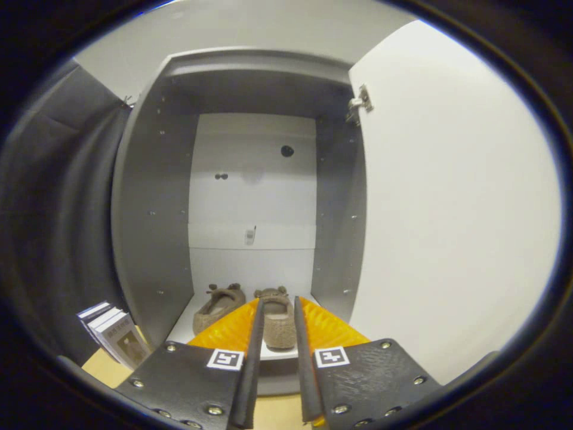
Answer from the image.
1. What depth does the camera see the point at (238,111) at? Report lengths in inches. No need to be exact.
20
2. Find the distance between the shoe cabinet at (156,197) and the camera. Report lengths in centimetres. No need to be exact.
29
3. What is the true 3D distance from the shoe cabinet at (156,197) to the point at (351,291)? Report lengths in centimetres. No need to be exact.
40
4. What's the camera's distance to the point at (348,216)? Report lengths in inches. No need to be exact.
14
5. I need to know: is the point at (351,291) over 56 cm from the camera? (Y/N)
N
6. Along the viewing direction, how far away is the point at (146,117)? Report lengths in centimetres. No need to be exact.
20
